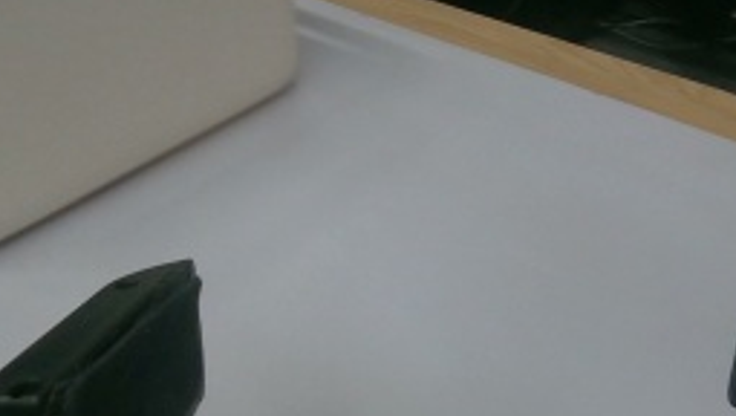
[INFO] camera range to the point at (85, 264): 29.9 centimeters
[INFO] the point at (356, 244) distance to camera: 30.6 centimeters
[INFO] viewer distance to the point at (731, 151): 35.3 centimeters
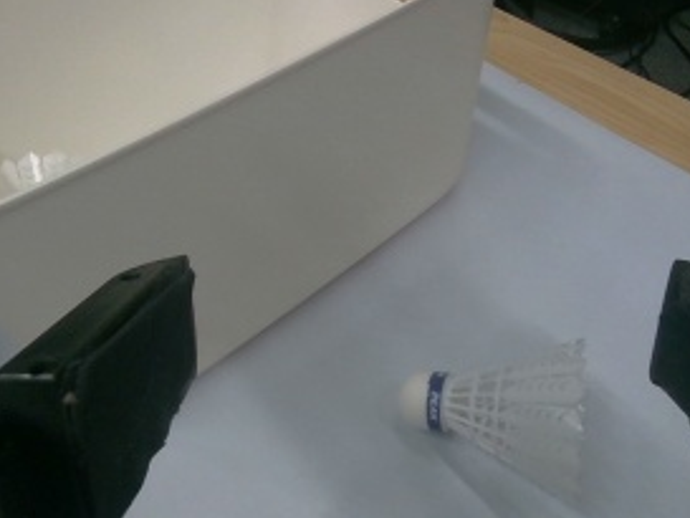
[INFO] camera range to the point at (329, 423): 25.5 centimeters
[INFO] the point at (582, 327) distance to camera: 27.6 centimeters
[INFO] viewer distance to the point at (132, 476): 7.2 centimeters
